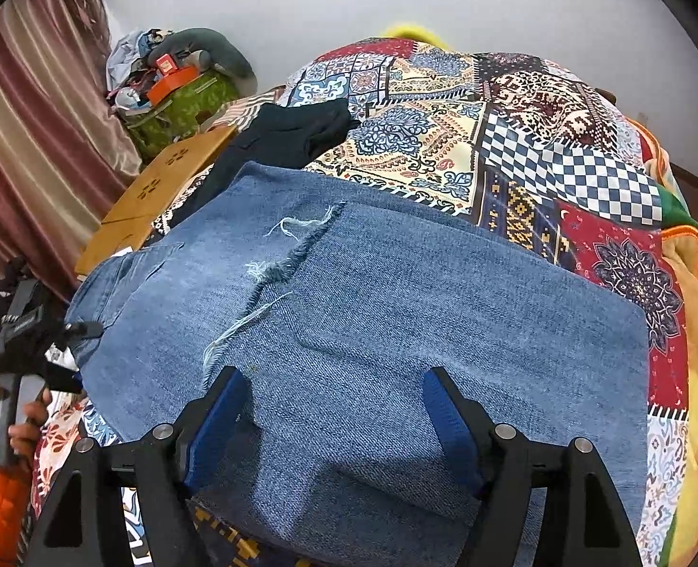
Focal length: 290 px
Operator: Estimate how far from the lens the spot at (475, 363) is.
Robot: 116 mm
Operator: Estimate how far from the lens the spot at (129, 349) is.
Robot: 149 mm
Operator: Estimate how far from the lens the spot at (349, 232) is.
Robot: 163 mm
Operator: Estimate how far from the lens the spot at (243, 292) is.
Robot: 154 mm
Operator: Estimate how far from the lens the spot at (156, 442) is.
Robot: 58 mm
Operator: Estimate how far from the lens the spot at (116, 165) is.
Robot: 1151 mm
